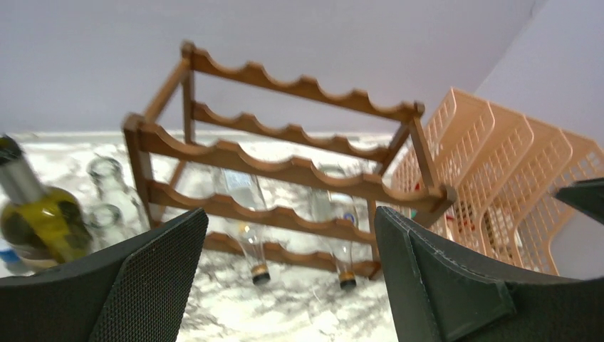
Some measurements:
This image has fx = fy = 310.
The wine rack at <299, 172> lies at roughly 40.0 centimetres from the camera.
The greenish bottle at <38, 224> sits 32.4 centimetres from the camera.
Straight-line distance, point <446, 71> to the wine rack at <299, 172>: 63.4 centimetres.
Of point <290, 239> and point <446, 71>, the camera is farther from point <446, 71>.
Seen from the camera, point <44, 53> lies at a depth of 53.6 centimetres.
